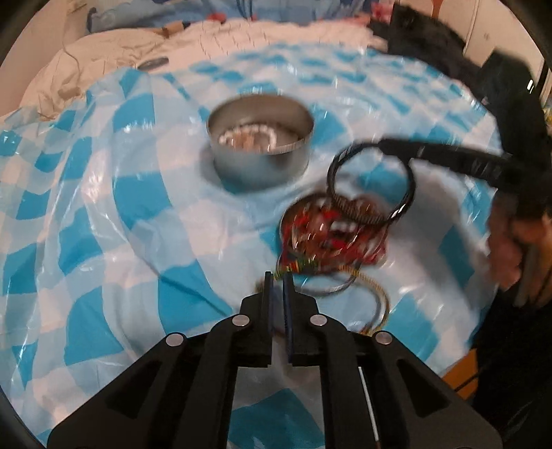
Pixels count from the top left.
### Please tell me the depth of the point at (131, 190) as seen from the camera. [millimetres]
Approximately 160 mm.

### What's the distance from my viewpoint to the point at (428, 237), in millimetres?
Approximately 152 mm.

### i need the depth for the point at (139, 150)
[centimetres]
Approximately 17.4 cm.

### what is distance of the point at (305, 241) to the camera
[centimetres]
Approximately 14.8 cm.

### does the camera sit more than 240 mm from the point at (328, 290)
No.

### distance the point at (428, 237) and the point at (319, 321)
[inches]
Approximately 5.6 in.

